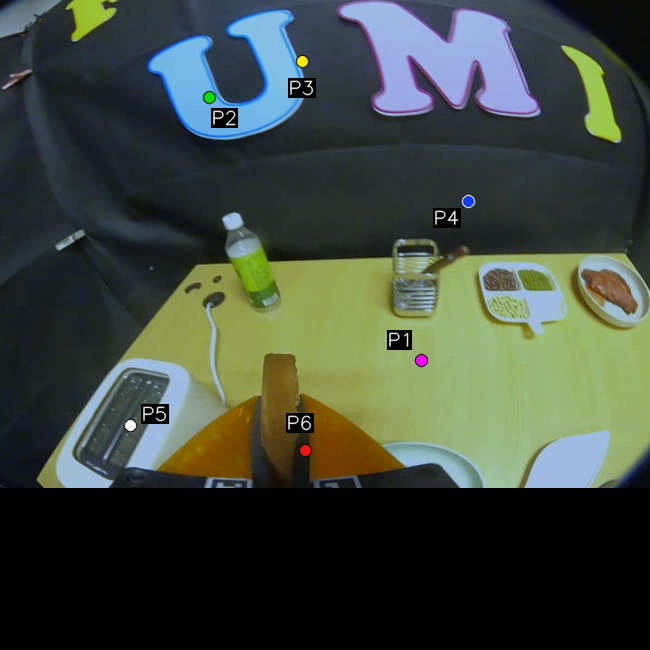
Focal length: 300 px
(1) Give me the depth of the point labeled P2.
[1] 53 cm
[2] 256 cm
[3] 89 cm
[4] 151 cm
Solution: [1] 53 cm
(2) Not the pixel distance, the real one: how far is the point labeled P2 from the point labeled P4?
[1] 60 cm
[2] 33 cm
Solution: [1] 60 cm
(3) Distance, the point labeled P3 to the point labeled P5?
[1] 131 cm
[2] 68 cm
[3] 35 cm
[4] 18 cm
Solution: [2] 68 cm
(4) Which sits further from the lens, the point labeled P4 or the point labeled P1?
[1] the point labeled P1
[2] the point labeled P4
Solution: [2] the point labeled P4
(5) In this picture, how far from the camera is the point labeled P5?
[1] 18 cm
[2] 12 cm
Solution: [1] 18 cm
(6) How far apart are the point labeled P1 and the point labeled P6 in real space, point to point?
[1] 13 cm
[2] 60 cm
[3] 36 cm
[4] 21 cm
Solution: [3] 36 cm
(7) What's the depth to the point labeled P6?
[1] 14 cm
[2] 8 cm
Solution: [2] 8 cm
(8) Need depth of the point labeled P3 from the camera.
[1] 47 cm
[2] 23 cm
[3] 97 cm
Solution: [1] 47 cm
